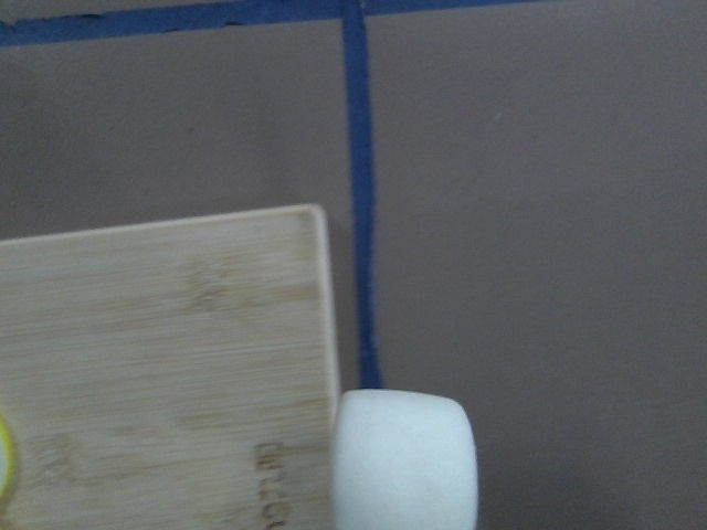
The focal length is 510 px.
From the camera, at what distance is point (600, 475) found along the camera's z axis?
214 millimetres

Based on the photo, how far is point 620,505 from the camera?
214 millimetres

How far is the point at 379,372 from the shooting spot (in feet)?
0.688

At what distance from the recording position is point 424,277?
0.688ft

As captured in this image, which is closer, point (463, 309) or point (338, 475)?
point (338, 475)

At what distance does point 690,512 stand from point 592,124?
169 millimetres

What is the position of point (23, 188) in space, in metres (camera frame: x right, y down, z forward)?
(-0.130, -0.031, 0.201)

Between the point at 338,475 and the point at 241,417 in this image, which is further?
the point at 241,417

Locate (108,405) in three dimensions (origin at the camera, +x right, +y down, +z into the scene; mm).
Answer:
(-92, 52, 193)

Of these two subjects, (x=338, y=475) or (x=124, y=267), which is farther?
(x=124, y=267)

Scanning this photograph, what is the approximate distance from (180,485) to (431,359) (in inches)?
4.29

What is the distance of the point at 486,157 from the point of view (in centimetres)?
20.9

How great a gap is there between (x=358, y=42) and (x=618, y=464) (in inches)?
8.03

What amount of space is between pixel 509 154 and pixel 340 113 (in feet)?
0.232

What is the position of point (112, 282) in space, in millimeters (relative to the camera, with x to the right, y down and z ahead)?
(-91, 5, 193)

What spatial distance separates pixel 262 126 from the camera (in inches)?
8.09

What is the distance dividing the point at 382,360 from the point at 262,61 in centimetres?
12.9

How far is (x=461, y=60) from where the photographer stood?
0.208m

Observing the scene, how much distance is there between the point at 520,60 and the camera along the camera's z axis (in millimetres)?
208

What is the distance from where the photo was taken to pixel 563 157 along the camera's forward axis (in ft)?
0.689

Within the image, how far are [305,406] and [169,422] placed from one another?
0.052 meters
